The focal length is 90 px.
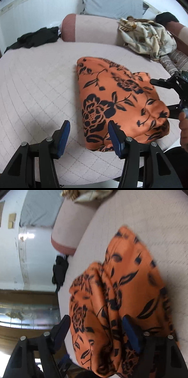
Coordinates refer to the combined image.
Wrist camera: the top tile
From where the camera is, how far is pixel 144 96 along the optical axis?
0.204m

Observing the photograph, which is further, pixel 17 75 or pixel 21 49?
pixel 21 49

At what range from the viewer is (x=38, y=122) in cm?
18.6

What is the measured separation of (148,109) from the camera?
183mm

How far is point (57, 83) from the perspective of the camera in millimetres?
274

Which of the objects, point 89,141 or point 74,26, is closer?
point 89,141

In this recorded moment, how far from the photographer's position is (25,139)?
0.149 metres

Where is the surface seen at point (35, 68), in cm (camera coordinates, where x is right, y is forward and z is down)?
(-25.0, 30.8, -11.6)

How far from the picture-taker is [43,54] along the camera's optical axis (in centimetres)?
37.9

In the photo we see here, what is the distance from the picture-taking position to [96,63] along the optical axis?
0.266 m

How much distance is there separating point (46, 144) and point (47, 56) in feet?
1.436

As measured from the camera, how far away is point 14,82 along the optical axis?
0.249m

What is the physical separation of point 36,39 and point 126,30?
25.11 inches

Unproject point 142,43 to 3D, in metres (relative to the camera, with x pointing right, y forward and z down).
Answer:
(0.355, 0.498, -0.368)

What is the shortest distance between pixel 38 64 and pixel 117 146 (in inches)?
16.17

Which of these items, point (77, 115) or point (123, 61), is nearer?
point (77, 115)

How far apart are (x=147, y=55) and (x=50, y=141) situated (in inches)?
29.33
